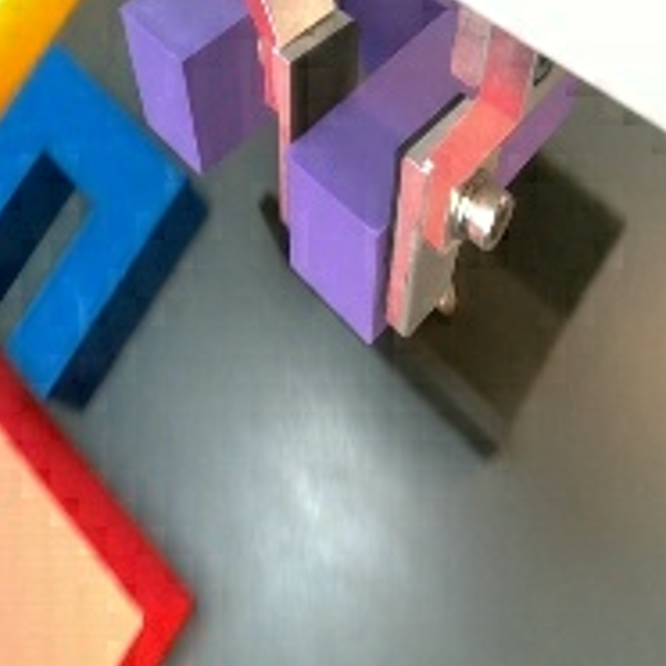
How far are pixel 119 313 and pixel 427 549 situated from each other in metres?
0.165

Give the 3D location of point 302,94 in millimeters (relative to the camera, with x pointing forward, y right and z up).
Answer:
(146, -8, 46)

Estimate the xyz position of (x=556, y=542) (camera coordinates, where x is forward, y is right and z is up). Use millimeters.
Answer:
(238, 96, -67)

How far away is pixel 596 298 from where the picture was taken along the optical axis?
0.836 feet

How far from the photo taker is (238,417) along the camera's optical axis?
0.267 metres

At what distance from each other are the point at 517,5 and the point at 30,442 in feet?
0.773

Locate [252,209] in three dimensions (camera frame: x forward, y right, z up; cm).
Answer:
(28.7, -4.1, 4.7)

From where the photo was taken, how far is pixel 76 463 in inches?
10.28

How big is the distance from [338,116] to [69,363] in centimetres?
16.9

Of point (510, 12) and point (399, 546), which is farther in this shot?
point (399, 546)

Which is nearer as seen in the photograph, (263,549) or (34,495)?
(34,495)

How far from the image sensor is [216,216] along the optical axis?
28.9 cm

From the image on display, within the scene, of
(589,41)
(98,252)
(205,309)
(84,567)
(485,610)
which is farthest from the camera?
(205,309)

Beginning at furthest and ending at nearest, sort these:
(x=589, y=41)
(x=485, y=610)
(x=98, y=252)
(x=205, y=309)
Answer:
(x=205, y=309) > (x=98, y=252) > (x=485, y=610) > (x=589, y=41)

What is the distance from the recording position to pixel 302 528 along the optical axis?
253 millimetres

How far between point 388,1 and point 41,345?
188 millimetres

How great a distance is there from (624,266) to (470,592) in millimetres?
130

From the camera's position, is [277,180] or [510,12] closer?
[510,12]

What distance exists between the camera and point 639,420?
243 millimetres

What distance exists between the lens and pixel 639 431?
242 millimetres

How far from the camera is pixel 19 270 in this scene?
298mm

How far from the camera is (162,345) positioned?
0.917 ft

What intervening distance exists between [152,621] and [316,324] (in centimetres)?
12.2
